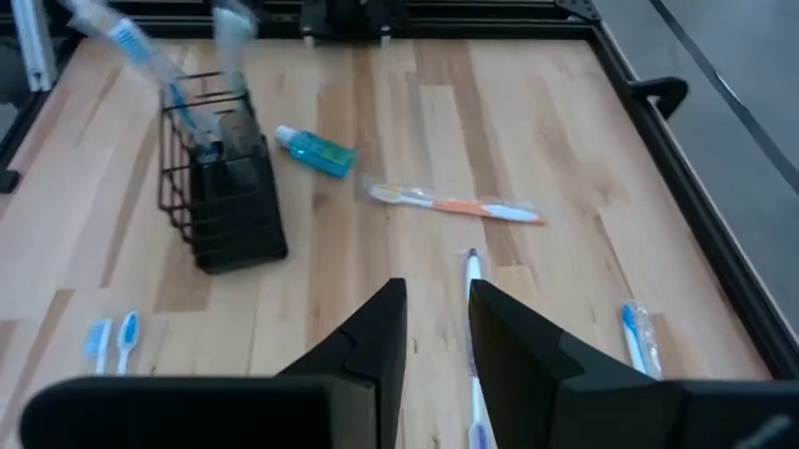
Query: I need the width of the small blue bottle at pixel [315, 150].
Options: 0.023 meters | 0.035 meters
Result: 0.035 meters
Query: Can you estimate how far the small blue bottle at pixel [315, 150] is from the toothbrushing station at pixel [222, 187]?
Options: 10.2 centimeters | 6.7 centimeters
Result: 10.2 centimeters
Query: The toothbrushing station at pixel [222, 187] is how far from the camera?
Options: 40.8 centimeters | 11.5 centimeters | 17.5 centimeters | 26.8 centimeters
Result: 40.8 centimeters
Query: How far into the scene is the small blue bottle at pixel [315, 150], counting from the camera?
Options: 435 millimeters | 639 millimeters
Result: 435 millimeters
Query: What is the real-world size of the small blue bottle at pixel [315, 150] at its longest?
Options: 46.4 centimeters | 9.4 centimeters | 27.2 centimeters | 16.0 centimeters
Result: 9.4 centimeters
